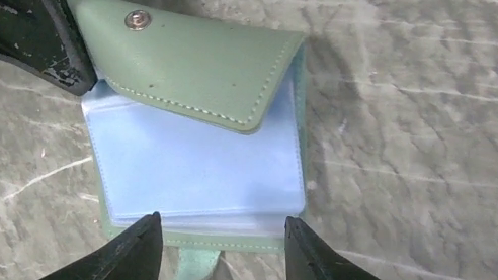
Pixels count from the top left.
1. To grasp the card holder, what opening width is needed? Tell me briefly.
It measures about 3.8 inches.
2. For this image, determine the depth of the card holder. Tell me briefly.
I'd say 5.6 inches.
